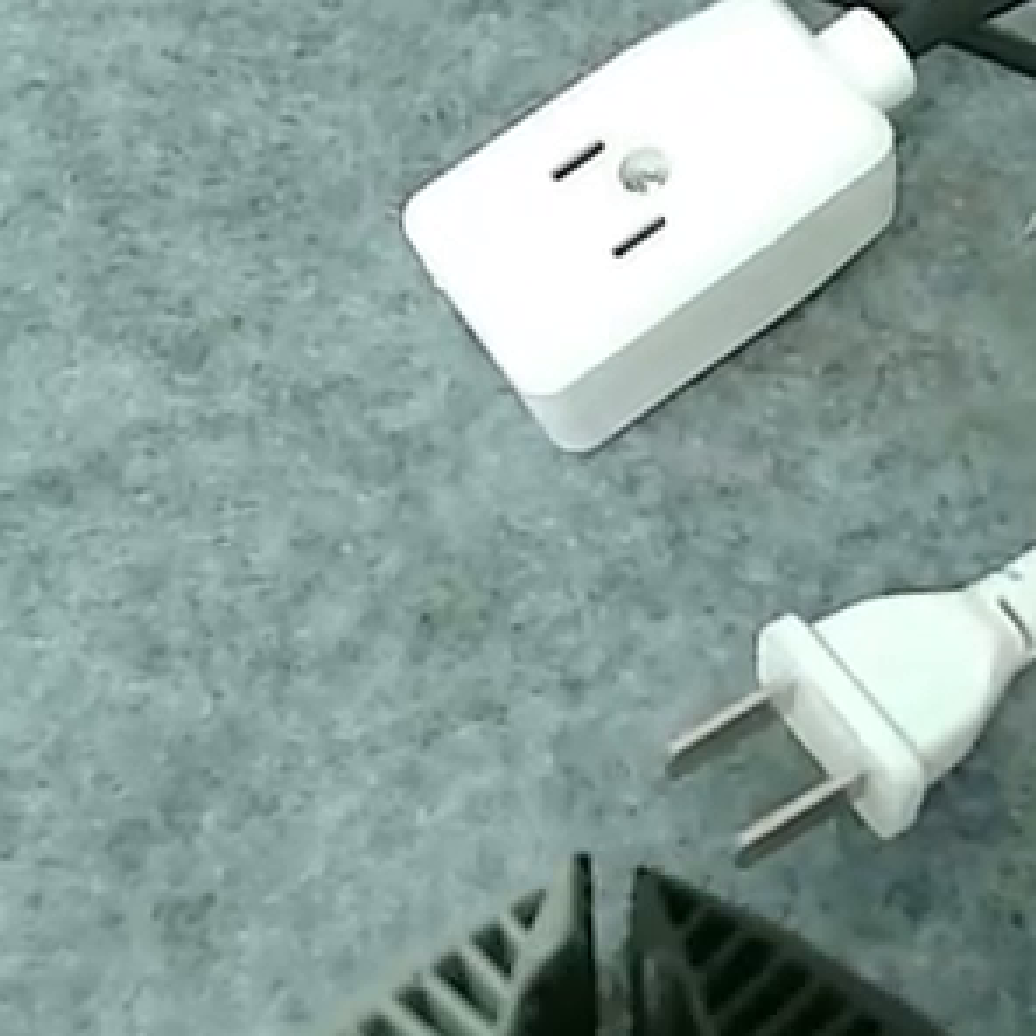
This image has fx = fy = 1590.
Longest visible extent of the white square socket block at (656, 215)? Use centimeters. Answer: Looks like 5.0 cm.
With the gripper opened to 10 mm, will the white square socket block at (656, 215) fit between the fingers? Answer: no
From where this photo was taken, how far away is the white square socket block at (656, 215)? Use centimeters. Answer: 15.0 cm from the camera.
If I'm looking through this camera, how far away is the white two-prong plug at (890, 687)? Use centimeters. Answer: It's roughly 14.3 cm from the lens.
